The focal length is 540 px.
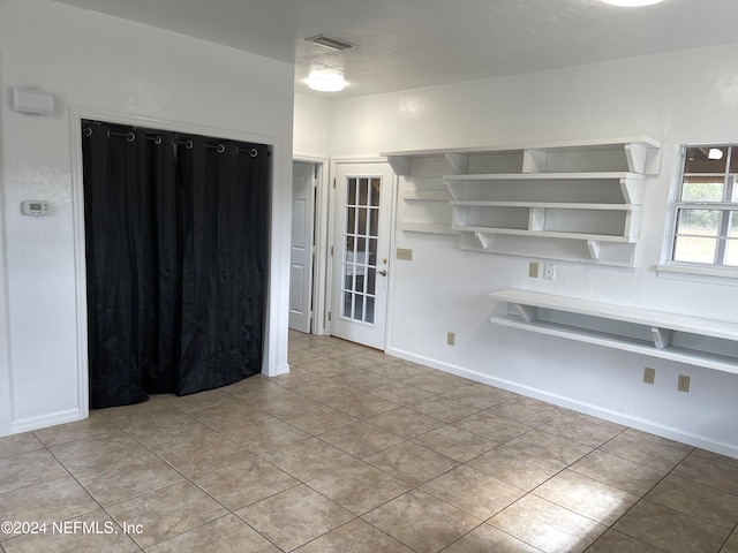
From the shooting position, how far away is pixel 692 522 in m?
2.70

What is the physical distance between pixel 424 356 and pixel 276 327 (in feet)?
4.90

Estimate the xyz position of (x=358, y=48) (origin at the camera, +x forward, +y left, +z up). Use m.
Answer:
(3.85, 0.08, 1.62)

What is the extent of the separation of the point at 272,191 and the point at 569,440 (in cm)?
290

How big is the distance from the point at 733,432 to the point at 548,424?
113 centimetres

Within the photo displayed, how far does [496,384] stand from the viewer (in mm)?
4652

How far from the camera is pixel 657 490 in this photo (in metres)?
3.01

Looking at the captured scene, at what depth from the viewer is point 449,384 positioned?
468 cm

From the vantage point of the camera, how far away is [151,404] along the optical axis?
3.89 meters

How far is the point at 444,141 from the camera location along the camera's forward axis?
193 inches

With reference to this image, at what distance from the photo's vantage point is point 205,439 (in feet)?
11.1

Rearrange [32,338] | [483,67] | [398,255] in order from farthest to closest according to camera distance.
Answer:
[398,255] > [483,67] > [32,338]

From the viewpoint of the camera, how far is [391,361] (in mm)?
5312

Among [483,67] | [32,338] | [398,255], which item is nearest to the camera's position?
[32,338]

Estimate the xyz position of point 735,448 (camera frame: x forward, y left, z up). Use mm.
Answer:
(3455, -2337, -1100)

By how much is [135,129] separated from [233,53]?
0.96 meters

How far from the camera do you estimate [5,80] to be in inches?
121

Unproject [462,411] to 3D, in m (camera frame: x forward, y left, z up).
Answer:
(4.05, -0.70, -1.01)

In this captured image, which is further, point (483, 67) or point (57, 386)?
point (483, 67)

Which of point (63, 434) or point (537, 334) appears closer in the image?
point (63, 434)

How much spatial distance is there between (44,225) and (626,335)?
153 inches

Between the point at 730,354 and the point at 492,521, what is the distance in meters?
1.96
